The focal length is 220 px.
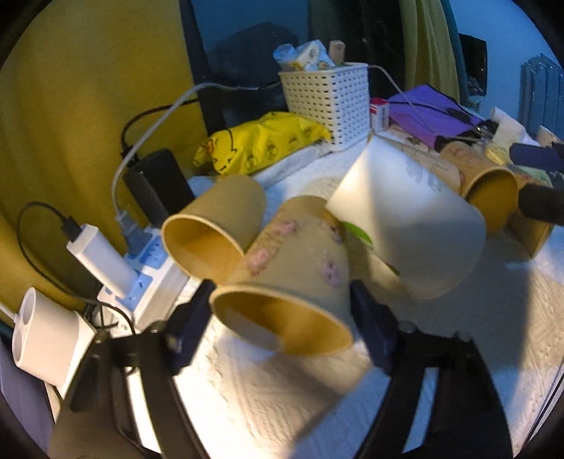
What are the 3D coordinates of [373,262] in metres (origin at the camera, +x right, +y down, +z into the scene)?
(0.070, 0.025, 0.152)

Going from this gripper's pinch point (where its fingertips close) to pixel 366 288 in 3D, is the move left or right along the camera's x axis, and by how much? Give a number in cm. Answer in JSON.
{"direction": "right", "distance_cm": 4.1}

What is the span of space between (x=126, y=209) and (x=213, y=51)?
256mm

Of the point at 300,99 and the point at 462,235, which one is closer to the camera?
the point at 462,235

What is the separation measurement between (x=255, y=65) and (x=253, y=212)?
29.7cm

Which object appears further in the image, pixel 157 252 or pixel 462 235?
pixel 157 252

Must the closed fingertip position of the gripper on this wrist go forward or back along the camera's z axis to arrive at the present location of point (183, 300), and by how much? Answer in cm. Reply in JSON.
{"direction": "forward", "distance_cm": 2.8}

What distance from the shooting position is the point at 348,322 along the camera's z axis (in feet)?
0.268

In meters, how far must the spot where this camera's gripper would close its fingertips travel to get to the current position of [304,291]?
0.054

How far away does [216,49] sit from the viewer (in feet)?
0.753

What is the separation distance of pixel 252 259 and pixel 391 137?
0.303 m

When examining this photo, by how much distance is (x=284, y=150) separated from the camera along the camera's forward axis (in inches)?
8.84

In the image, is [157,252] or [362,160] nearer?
[362,160]

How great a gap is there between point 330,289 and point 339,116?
23.1cm

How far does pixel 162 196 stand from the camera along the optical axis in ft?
0.516

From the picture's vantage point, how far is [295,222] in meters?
0.112

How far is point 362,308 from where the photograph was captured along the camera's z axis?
8.7cm

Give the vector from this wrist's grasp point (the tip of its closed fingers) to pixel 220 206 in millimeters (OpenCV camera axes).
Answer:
(-39, -50, 6)

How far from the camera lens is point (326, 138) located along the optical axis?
0.833 ft

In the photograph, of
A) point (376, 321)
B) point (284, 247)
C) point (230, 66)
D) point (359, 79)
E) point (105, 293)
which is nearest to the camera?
point (376, 321)

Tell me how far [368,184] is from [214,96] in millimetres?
213

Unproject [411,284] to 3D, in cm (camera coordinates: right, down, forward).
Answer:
(7.2, 3.0, 10.2)

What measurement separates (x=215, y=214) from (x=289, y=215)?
0.046 meters

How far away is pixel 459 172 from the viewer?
0.126 m

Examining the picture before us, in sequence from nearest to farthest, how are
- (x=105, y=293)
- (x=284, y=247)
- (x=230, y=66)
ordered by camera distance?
(x=284, y=247) → (x=105, y=293) → (x=230, y=66)

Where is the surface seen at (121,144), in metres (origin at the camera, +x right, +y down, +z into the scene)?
(-0.136, -0.073, 0.137)

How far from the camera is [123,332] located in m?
0.138
